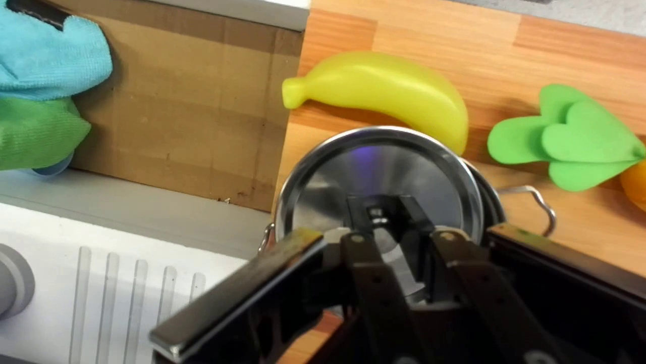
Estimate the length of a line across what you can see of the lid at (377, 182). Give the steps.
Physical size: about 9.4 cm
Edges: (286, 181), (476, 185)
Size in pixels = sqrt((476 - 286)^2 + (185 - 181)^2) = 190 px
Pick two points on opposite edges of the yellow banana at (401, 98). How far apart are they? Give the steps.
Physical size: about 8.5 cm
Edges: (308, 73), (467, 116)
Size in pixels = sqrt((467 - 308)^2 + (116 - 73)^2) = 165 px
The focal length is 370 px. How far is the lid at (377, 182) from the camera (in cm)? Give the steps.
Distance = focal length * physical size / size in pixels = 370 * 9.4 / 190 = 18.3 cm
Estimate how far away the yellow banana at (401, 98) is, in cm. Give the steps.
Distance = focal length * physical size / size in pixels = 370 * 8.5 / 165 = 19.1 cm
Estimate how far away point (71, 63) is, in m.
0.294
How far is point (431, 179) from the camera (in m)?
0.187
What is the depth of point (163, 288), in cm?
24.1
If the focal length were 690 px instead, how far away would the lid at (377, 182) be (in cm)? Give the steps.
Distance = focal length * physical size / size in pixels = 690 * 9.4 / 190 = 34.1 cm
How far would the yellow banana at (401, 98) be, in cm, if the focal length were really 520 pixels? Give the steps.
Distance = focal length * physical size / size in pixels = 520 * 8.5 / 165 = 26.8 cm
